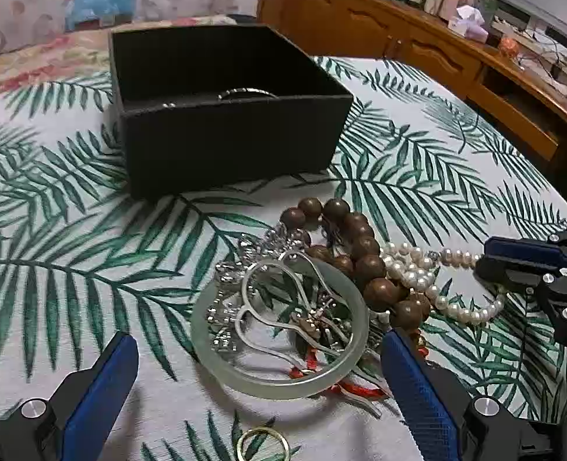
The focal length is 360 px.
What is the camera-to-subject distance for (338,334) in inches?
5.63

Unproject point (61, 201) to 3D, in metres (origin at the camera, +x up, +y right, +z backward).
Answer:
(0.017, -0.123, -0.172)

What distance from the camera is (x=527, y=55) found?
112.0cm

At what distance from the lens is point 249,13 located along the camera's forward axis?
78.80 inches

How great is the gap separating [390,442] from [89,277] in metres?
0.152

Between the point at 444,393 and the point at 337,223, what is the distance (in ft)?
0.384

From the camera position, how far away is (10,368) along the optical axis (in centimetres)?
10.9

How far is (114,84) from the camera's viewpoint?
0.532 feet

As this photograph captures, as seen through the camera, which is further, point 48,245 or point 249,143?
point 249,143

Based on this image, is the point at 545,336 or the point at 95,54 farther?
the point at 95,54

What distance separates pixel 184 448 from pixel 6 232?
14.4 cm

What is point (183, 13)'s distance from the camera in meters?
1.755

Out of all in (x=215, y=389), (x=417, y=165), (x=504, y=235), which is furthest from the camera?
(x=417, y=165)

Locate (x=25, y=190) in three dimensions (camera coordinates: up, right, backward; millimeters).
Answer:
(25, -152, -172)

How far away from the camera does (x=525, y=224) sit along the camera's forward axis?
0.253 meters

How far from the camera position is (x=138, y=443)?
0.107 meters

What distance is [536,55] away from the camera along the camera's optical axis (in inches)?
43.02

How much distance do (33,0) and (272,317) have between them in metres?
2.078

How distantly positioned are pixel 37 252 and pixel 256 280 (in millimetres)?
112

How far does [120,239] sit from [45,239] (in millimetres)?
42

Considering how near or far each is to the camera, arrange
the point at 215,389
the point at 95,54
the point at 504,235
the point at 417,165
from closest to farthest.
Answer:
the point at 215,389, the point at 504,235, the point at 417,165, the point at 95,54

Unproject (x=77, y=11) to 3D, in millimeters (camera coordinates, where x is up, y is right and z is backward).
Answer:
(1170, -1056, -1397)

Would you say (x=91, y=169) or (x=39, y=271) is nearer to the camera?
(x=39, y=271)
